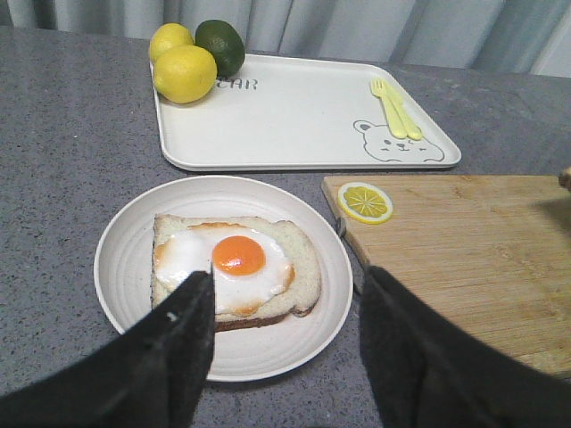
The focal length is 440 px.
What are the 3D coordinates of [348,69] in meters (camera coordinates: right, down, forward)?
(0.101, -0.202, 0.710)

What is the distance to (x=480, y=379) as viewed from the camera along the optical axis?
0.223ft

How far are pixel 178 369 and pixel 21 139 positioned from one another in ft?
1.411

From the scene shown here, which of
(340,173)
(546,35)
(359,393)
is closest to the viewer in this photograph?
(359,393)

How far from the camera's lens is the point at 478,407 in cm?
6.4

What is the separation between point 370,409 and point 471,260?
0.182 meters

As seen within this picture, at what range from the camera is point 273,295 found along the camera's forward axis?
1.087 ft

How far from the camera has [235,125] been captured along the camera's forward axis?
52.6 centimetres

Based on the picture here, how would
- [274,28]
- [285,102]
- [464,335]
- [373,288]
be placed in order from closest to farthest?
[464,335]
[373,288]
[285,102]
[274,28]

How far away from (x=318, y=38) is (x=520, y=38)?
0.418 metres

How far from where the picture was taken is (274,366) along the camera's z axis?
0.297m

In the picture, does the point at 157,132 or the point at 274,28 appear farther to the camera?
the point at 274,28

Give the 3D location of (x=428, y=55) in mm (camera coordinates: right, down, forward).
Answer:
(279, -271, 861)

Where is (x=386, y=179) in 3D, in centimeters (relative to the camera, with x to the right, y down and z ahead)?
(11.1, -1.6, 48.4)

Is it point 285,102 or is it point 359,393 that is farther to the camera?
point 285,102

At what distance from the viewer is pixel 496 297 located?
385mm

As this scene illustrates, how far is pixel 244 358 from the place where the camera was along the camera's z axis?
0.306 m

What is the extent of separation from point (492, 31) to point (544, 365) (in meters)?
0.702

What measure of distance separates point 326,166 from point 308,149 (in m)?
0.041

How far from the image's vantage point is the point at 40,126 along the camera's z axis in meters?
0.454

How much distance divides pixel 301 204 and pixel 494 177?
272 mm

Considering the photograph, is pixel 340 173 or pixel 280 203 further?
pixel 340 173

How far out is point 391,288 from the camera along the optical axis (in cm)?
10.0
